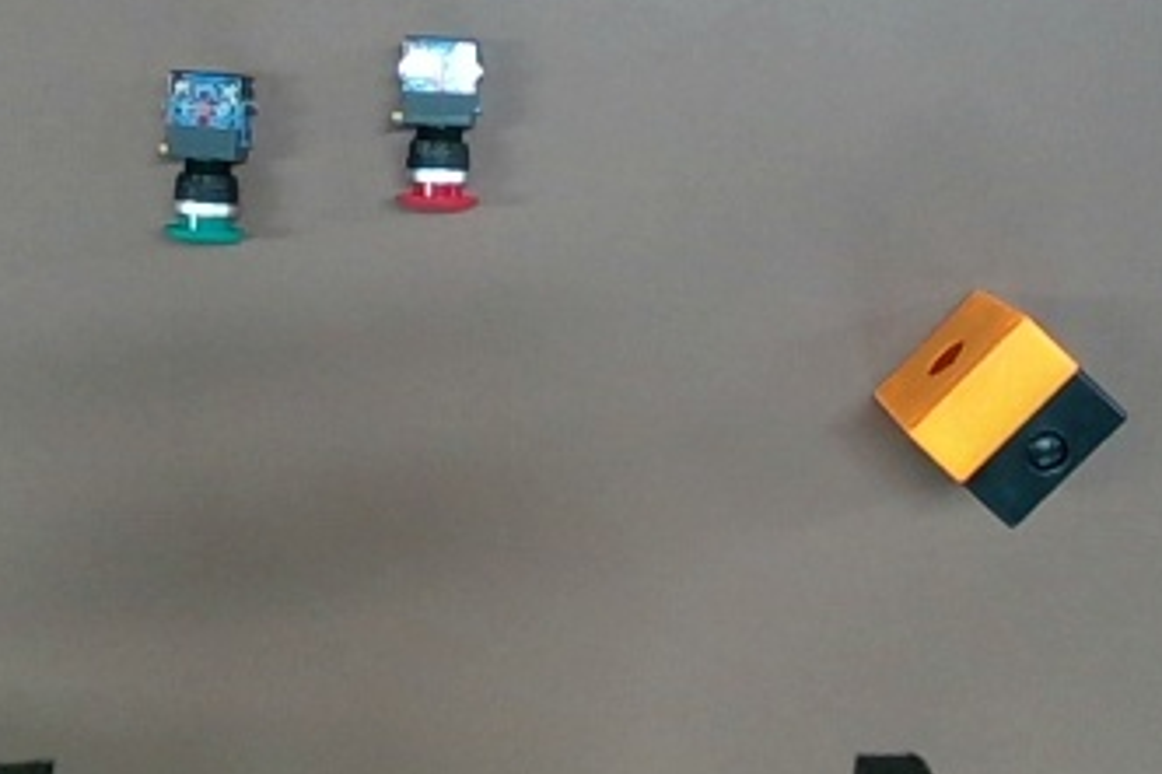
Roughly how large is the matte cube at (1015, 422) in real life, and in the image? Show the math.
Actual span ≈ 8.8 cm
Endpoints: (930, 337), (1066, 473)
Span in the image = √((1066 - 930)² + (473 - 337)²) = 192 px
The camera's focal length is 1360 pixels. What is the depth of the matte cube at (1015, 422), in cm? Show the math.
Distance = focal length × actual span / span in the image = 1360 × 8.8 / 192 = 62.3 cm
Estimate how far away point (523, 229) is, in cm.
65.0
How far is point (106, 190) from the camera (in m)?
0.650
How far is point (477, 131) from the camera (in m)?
0.643
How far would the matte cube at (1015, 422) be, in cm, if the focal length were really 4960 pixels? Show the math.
Distance = focal length × actual span / span in the image = 4960 × 8.8 / 192 = 227.3 cm
